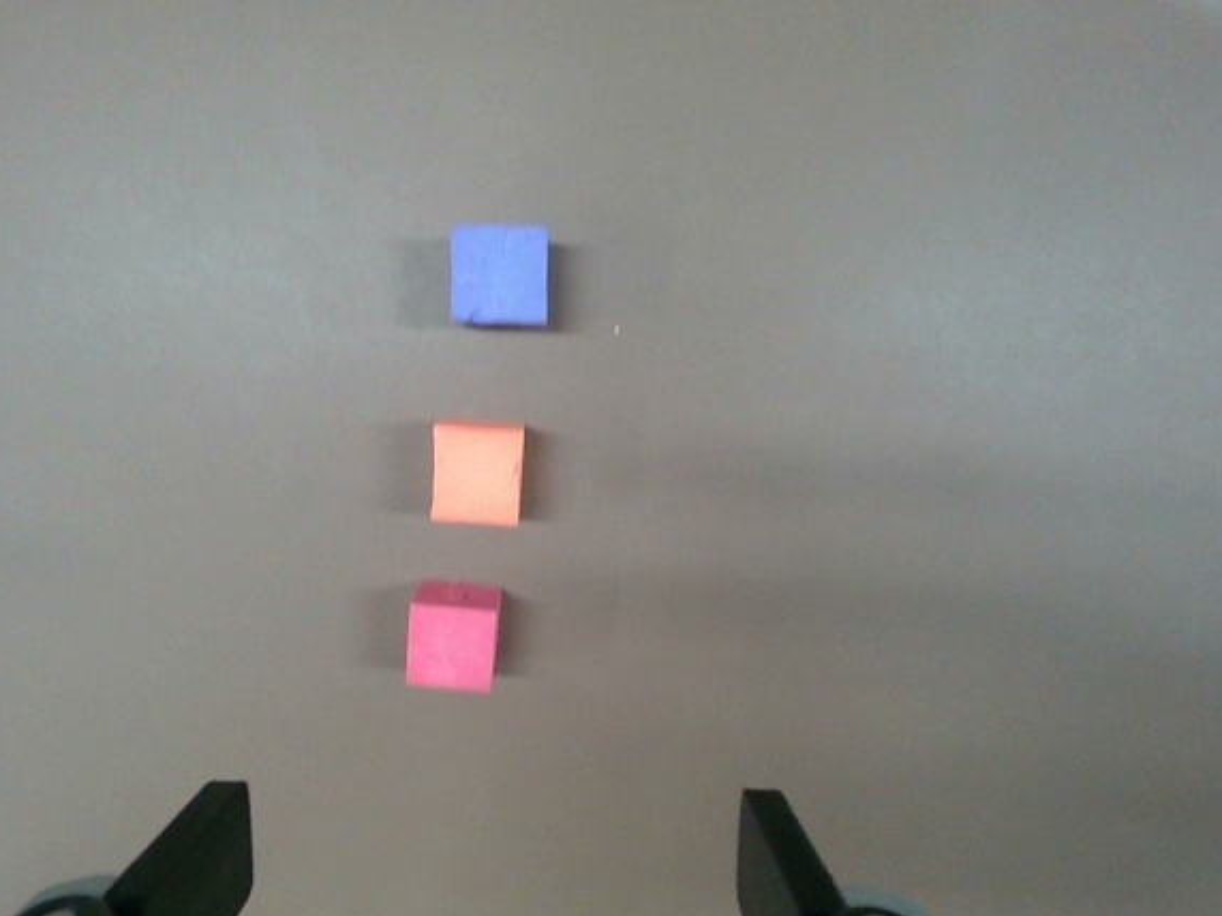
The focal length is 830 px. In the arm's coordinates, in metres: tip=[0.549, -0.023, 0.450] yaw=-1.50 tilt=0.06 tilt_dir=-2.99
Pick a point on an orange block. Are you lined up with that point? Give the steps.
Orange block: pixel (478, 459)
Spot straight below the gripper: (531, 515)
Offset right in the picture ≈ -0.034 m
Offset up in the picture ≈ 0.047 m
Picture right, in the arm's axes = (cos(yaw), sin(yaw)) = (cos(-1.50), sin(-1.50)) = (0.071, -0.997)
Picture up, in the arm's axes = (-sin(yaw), cos(yaw)) = (0.997, 0.071)
Move = offset right × picture right + offset up × picture up = -0.034 × (0.071, -0.997) + 0.047 × (0.997, 0.071) = (0.044, 0.037) m
Target = tip + move = (0.549, -0.023) + (0.044, 0.037) = (0.593, 0.014) m
Length of the move = √(0.044² + 0.037²) = 0.057 m
Lined up (within 0.02 m)? 0.057 ≥ 0.02, so no
